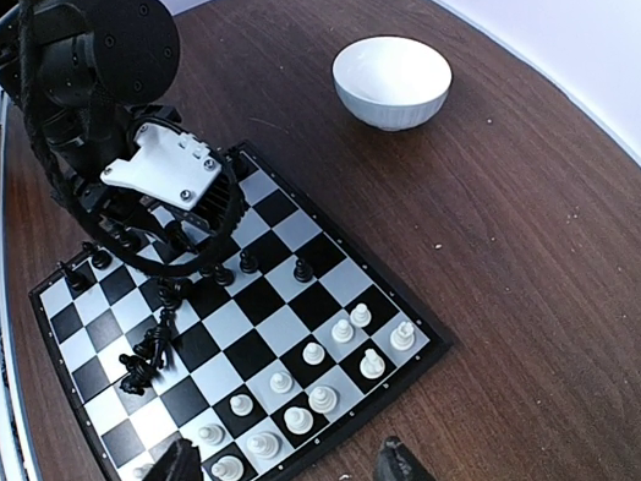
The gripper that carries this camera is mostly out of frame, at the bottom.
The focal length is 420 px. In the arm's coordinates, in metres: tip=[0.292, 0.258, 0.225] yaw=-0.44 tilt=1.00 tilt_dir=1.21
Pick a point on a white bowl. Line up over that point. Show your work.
White bowl: pixel (392, 80)
Going straight down, the gripper lands at: (321, 470)
Offset right in the picture: about 0.104 m
Offset up in the picture: about 0.377 m
Picture right, in the arm's axes = (cos(yaw), sin(yaw)) = (cos(-0.44), sin(-0.44)) = (0.905, -0.426)
Picture up, in the arm's axes = (-sin(yaw), cos(yaw)) = (0.426, 0.905)
Move = offset right * picture right + offset up * picture up = 0.104 * (0.905, -0.426) + 0.377 * (0.426, 0.905) = (0.255, 0.297) m
Target = tip + move = (0.292, 0.258) + (0.255, 0.297) = (0.547, 0.555) m
Length of the move = sqrt(0.255^2 + 0.297^2) = 0.391 m
Lined up to begin with (within 0.02 m)? 0.391 >= 0.02, so no
